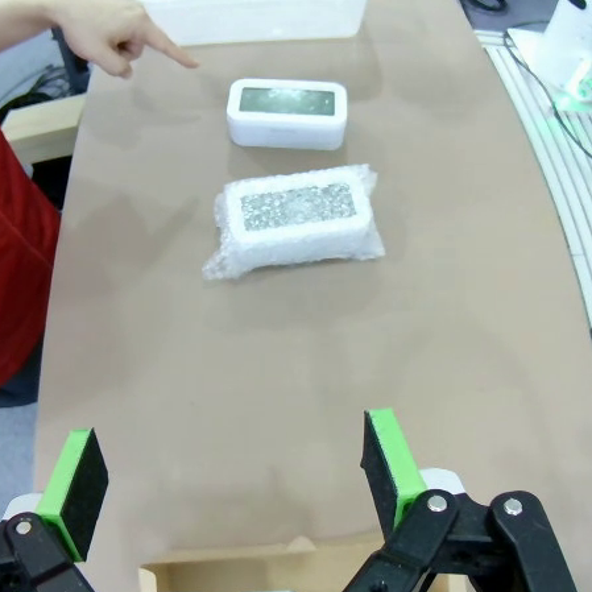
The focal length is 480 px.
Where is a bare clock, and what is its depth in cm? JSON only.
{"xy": [288, 114], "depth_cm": 50.9}
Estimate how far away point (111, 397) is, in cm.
45.7
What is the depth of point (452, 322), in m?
0.45
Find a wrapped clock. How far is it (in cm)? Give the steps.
Position in the image: (298, 220)
Endpoints: (220, 231), (372, 210)
Span in the image = sqrt((372 - 220)**2 + (231 - 210)**2) = 153 px
Real span ~ 14.9 cm
Distance from the camera = focal length * real span / span in the image = 480 * 14.9 / 153 = 46.7 cm
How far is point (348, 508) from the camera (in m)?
0.40
